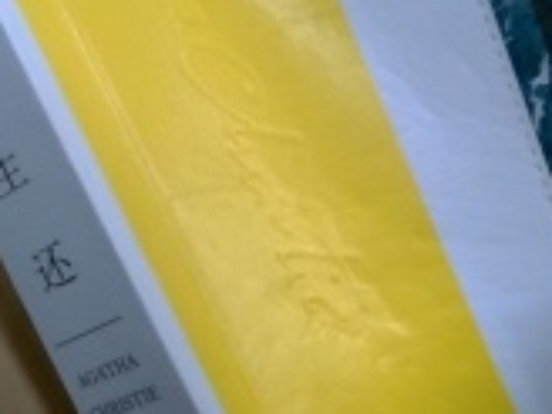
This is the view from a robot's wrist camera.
(1) what's the real distance the surface at (294, 89) to the surface at (291, 207)
(A) 1.4 centimeters (B) 2.5 centimeters
Solution: B
(2) From where this photo was taken, how far away is the surface at (439, 153)?
(A) 9.7 centimeters (B) 46.9 centimeters (C) 16.4 centimeters (D) 27.7 centimeters
Solution: A
(3) Find the distance between the surface at (173, 15) and the surface at (338, 328).
(A) 1.2 centimeters (B) 3.0 centimeters (C) 1.9 centimeters (D) 4.7 centimeters
Solution: D
(4) Depth of the surface at (294, 89) from the viewer?
(A) 10.4 centimeters (B) 5.2 centimeters
Solution: A
(5) please estimate depth for the surface at (291, 207)
(A) 5.3 centimeters (B) 8.5 centimeters (C) 2.1 centimeters (D) 3.3 centimeters
Solution: B
(6) Less than 7 centimeters from the camera: is that where the surface at (247, 102) is?
(A) No (B) Yes
Solution: A
